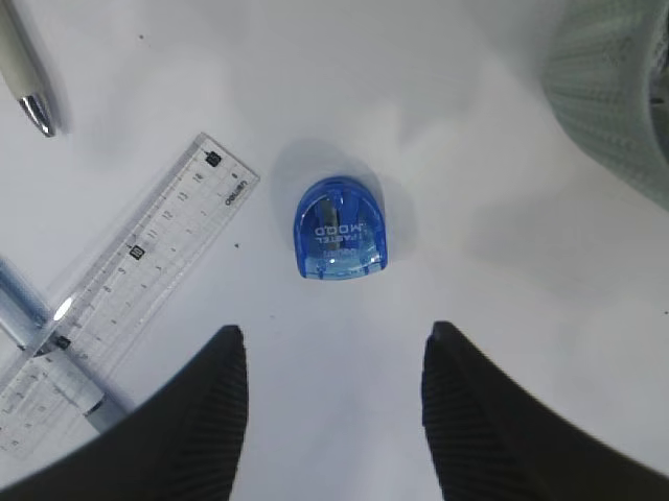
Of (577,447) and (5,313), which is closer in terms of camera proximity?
(577,447)

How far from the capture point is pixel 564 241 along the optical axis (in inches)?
8.56

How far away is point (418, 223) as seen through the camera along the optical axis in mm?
215

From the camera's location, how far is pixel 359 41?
7.75 inches

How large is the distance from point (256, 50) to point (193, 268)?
9.3 centimetres

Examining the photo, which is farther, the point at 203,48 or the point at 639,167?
the point at 203,48

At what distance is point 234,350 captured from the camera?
10.4 centimetres

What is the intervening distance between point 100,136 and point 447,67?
5.46 inches

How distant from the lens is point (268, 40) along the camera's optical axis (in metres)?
0.196

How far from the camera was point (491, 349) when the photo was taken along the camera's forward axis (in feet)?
0.755

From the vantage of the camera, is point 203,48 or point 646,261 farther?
point 646,261

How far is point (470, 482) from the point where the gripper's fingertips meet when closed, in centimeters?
4.5

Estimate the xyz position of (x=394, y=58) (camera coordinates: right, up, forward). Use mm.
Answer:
(22, 66, 198)

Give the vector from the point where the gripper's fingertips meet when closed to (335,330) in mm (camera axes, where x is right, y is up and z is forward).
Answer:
(0, -19, 106)

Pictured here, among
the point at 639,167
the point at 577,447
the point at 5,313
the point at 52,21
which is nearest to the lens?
the point at 577,447

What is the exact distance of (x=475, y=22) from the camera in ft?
0.641

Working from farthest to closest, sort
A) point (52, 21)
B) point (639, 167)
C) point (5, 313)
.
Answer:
point (5, 313) → point (52, 21) → point (639, 167)

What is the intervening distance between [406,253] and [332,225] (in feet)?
0.129

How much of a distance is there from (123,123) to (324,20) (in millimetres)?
88

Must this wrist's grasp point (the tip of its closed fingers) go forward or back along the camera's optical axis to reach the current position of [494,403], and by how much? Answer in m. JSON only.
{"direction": "back", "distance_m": 0.038}

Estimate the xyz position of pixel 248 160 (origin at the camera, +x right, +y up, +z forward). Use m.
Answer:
(-0.036, 0.028, 0.208)

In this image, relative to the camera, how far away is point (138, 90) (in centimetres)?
20.0

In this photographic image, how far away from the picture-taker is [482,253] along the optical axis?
8.60 inches

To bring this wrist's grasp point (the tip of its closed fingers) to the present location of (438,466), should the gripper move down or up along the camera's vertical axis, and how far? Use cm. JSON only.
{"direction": "down", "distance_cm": 2.4}

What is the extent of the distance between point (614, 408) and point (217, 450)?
21.1 centimetres

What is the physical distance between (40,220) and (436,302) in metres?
0.169

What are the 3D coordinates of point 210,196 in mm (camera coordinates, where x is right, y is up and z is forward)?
(-52, 14, 210)
